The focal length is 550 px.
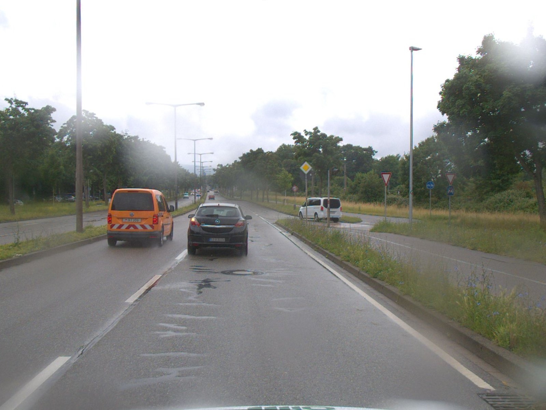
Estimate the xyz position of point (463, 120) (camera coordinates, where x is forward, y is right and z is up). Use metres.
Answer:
(33.99, 11.65, 4.92)

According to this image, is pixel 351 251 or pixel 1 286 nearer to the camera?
pixel 1 286

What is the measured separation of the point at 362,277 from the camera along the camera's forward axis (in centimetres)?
1136

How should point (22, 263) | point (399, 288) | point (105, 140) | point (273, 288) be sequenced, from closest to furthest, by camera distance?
1. point (399, 288)
2. point (273, 288)
3. point (22, 263)
4. point (105, 140)

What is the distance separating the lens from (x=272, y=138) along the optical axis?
2545 centimetres

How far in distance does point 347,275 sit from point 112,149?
213 feet

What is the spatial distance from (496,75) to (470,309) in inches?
1065

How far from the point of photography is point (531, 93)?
2906 cm

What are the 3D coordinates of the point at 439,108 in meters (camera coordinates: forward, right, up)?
(32.86, 9.86, 5.44)

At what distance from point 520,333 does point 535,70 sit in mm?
27834

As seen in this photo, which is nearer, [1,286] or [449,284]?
[449,284]

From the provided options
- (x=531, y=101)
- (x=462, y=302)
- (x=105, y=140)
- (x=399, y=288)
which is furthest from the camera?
(x=105, y=140)

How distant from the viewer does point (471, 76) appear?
31976 mm

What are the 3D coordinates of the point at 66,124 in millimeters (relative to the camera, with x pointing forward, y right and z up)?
(68832, -26005, 9596)

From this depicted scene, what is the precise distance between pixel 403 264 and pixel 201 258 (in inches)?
232

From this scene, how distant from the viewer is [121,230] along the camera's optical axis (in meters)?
16.3

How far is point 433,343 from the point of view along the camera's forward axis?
242 inches

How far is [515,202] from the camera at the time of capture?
69.6 meters

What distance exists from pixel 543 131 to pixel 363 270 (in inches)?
1185

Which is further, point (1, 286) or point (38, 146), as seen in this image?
point (38, 146)

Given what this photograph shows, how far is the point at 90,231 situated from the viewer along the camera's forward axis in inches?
852

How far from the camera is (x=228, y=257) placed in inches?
572

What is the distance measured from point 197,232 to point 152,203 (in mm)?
2814
